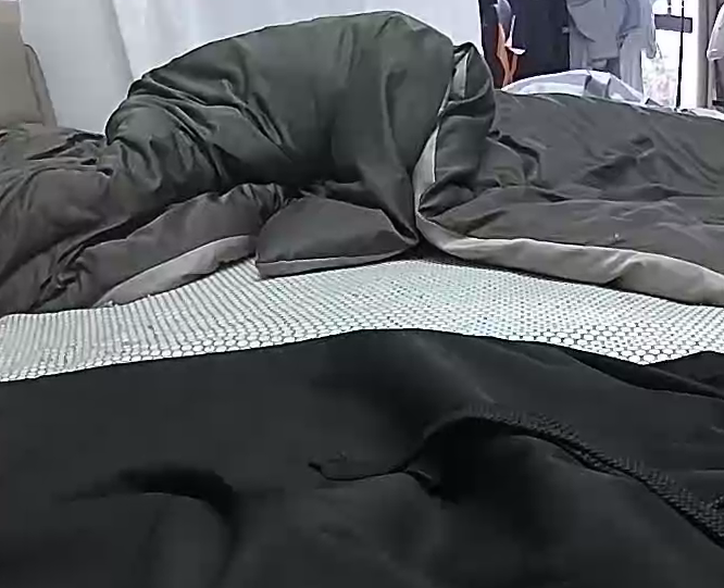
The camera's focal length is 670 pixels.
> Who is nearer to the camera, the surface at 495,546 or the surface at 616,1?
surface at 495,546
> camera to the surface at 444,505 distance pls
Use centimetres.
23.9
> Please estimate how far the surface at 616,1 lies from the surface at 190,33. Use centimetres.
250.0
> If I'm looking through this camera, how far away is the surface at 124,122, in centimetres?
94.0
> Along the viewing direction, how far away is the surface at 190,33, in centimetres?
193.7
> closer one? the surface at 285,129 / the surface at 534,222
surface at 534,222
